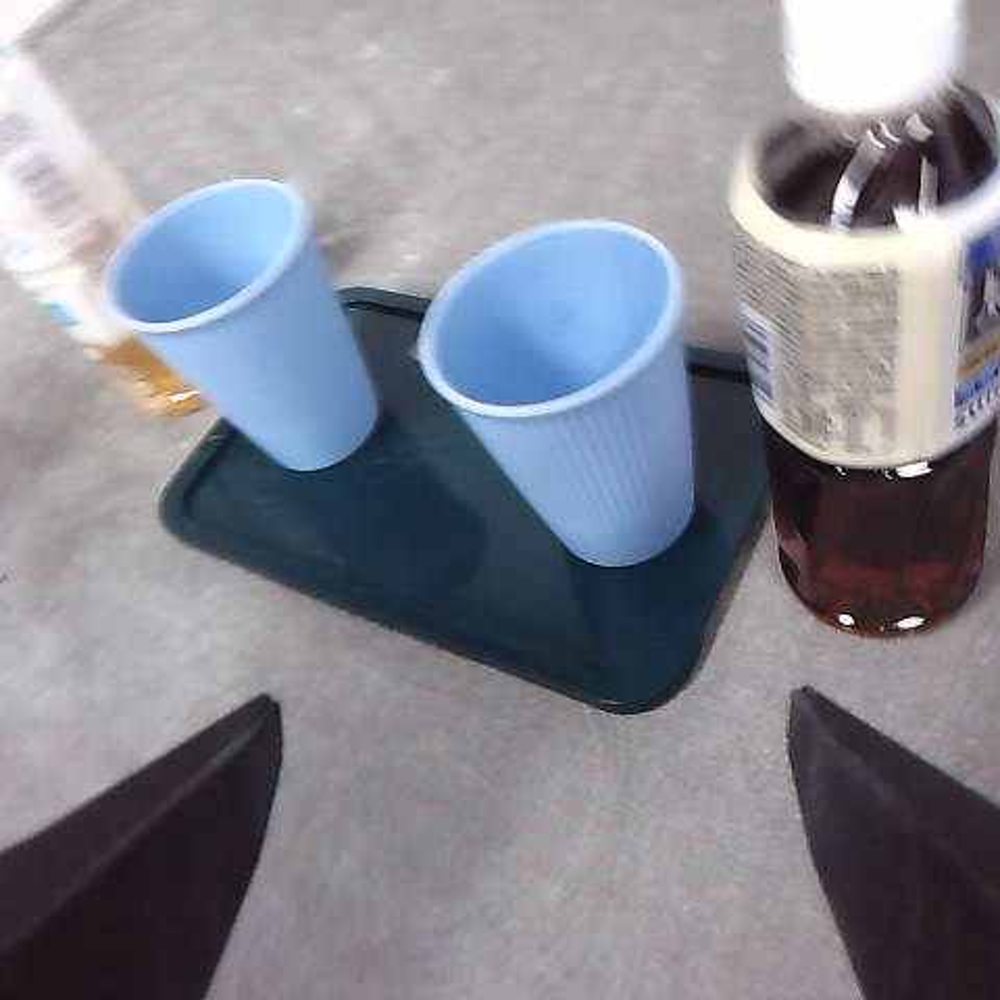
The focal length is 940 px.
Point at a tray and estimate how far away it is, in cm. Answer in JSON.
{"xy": [457, 542], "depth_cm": 37.8}
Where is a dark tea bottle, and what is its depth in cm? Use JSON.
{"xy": [869, 355], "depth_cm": 21.0}
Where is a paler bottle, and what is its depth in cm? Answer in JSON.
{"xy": [26, 196], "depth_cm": 36.9}
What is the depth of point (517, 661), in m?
0.34
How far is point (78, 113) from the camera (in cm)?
71.4
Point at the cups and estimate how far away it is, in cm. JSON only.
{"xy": [248, 326], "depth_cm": 34.3}
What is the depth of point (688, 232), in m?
0.45
